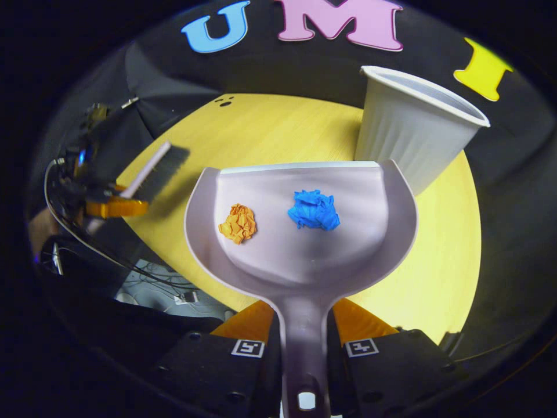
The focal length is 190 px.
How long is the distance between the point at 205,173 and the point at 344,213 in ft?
0.446

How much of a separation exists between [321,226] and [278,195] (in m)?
0.050

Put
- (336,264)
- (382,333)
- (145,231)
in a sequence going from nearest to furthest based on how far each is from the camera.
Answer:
1. (382,333)
2. (336,264)
3. (145,231)

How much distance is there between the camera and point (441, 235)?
173 millimetres

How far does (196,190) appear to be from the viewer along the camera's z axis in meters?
0.156

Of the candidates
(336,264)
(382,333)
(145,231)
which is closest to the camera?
(382,333)

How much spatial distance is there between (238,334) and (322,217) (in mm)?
113

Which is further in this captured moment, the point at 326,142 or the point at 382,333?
the point at 326,142

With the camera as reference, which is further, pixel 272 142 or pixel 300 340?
pixel 272 142

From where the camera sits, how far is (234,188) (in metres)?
0.177

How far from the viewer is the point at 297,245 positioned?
0.146m

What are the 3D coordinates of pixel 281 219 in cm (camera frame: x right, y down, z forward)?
(0.2, 1.0, 15.8)

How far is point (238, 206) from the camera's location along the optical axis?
167 millimetres

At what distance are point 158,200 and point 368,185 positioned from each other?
1.044ft

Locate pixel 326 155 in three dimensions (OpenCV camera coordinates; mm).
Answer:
(72, -95, 269)

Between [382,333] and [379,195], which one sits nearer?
[382,333]

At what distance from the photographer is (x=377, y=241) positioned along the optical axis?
13.3 centimetres

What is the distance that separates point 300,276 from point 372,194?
10.0 centimetres

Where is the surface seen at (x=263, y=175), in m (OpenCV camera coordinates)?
(-0.015, -0.036, 0.172)

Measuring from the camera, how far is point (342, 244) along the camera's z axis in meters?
0.139

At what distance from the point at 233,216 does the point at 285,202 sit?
4.8 cm

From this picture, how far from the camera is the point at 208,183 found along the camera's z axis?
0.170 m

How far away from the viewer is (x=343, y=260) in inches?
5.26
